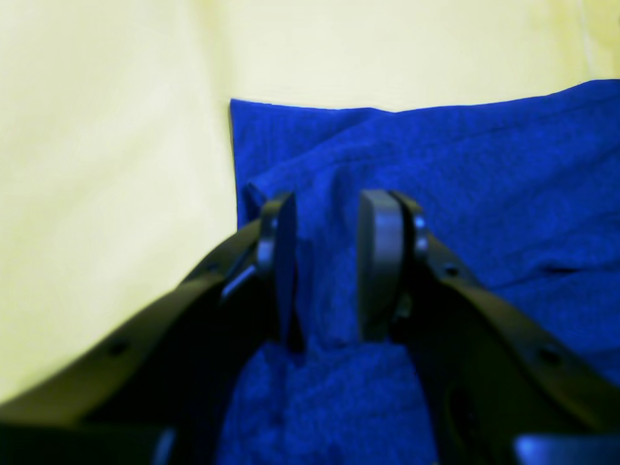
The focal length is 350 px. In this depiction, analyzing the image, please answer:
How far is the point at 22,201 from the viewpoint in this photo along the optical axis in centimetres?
17.1

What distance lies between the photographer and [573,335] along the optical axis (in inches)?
8.41

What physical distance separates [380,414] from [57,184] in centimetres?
20.0

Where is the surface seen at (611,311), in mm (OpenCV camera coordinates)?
(206, 54, 221)

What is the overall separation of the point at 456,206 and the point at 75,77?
0.212 meters

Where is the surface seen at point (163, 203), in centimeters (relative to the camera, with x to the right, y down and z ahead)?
(-7.2, -1.4, 18.1)

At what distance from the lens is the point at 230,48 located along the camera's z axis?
0.193 metres

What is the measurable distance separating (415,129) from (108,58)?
0.542ft

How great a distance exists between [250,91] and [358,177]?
0.075 m

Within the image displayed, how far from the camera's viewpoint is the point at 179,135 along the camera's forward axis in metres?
0.185

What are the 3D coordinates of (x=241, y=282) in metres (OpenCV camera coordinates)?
(-0.016, 0.012, 0.085)

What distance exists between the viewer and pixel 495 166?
8.43 inches

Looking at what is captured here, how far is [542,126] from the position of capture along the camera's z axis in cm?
22.3

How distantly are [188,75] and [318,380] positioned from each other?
0.173 metres

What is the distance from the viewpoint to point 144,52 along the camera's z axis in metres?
0.185

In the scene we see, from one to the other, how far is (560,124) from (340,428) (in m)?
0.240

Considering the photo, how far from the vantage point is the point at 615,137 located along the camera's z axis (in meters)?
0.231

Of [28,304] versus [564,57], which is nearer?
[28,304]

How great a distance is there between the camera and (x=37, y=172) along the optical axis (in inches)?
6.79
